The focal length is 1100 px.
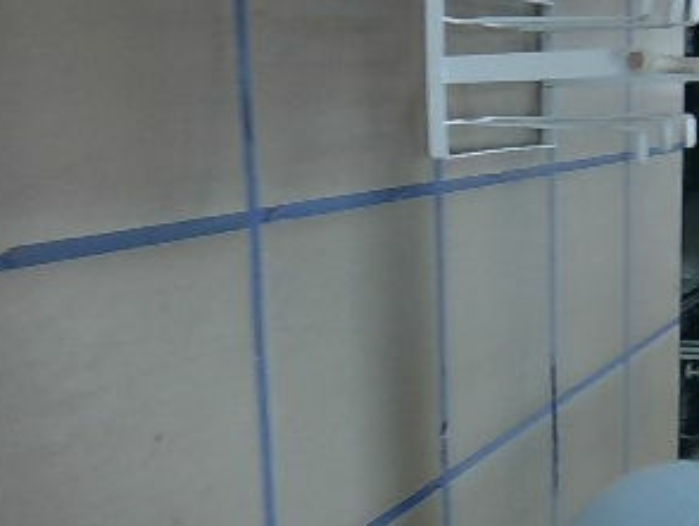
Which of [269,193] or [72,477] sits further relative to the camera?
[269,193]

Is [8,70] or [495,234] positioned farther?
[495,234]

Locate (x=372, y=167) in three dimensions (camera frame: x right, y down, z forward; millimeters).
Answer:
(17, -67, 793)

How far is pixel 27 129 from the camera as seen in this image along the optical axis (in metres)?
0.53

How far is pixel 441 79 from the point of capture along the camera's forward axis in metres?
0.85

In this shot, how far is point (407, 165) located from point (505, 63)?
0.344ft

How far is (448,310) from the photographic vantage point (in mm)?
902

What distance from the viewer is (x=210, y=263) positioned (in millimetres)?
646

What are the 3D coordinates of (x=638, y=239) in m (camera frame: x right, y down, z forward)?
(0.354, -0.030, 1.332)

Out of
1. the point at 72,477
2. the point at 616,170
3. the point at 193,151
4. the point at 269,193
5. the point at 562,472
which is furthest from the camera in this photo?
the point at 616,170

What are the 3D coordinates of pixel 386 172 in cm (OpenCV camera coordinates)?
(2.7, -6.6, 81.2)

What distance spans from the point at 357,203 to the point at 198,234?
17.1 cm

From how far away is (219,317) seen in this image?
25.70 inches

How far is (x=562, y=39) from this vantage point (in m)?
1.10

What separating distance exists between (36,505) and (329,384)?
0.26m

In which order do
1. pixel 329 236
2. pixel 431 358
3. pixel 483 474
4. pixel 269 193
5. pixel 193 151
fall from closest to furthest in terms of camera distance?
pixel 193 151 → pixel 269 193 → pixel 329 236 → pixel 431 358 → pixel 483 474

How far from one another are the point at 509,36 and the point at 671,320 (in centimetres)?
64.4

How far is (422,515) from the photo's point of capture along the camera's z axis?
34.43 inches

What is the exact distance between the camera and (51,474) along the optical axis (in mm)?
547

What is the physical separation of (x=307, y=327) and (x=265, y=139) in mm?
127

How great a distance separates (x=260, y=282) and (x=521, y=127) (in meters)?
0.40

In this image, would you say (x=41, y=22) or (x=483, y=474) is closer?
(x=41, y=22)

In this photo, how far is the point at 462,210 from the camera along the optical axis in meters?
0.92
